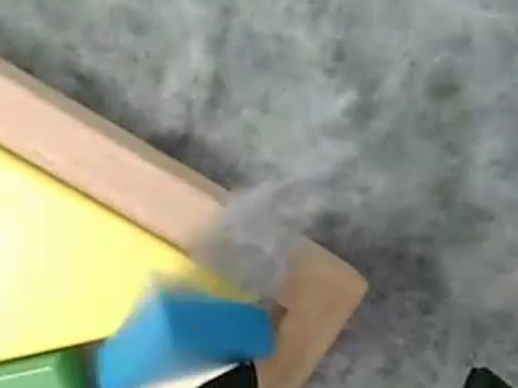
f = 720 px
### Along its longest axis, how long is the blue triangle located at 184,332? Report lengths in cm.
3 cm

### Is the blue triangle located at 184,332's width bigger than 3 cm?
no

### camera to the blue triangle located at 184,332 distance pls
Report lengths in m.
0.11 m

